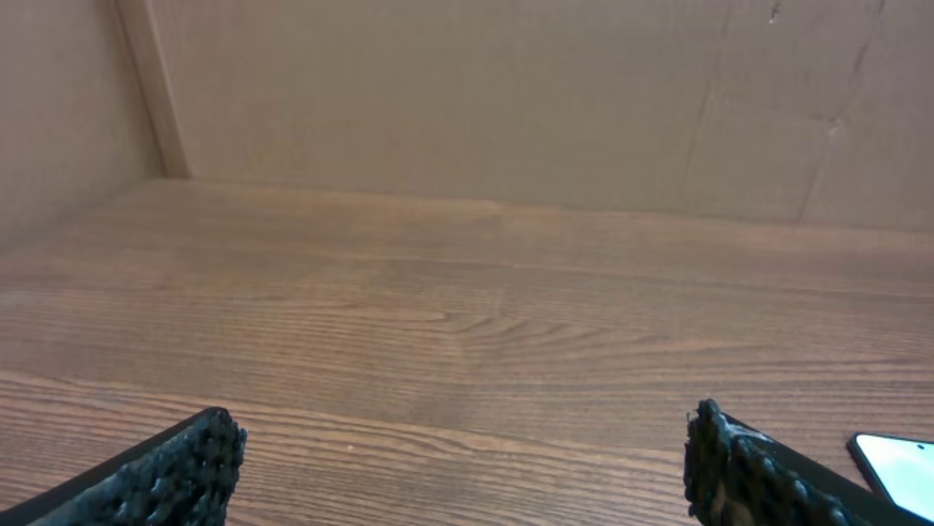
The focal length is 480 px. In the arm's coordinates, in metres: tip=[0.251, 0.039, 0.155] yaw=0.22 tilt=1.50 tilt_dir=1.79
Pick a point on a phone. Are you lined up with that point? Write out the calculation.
Phone: pixel (893, 459)
Going straight down, the gripper lands: below the picture
Offset right in the picture ≈ 0.258 m
Offset up in the picture ≈ 0.118 m
Picture right, in the arm's axes = (cos(yaw), sin(yaw)) = (cos(0.22), sin(0.22)) = (0.976, 0.218)
Picture up, in the arm's axes = (-sin(yaw), cos(yaw)) = (-0.218, 0.976)
Move = offset right · picture right + offset up · picture up = 0.258 · (0.976, 0.218) + 0.118 · (-0.218, 0.976) = (0.226, 0.171) m
New position = tip + move = (0.251, 0.039) + (0.226, 0.171) = (0.477, 0.210) m
Length of the move = √(0.226² + 0.171²) = 0.283 m
Lined up (within 0.02 m)? 0.283 ≥ 0.02, so no
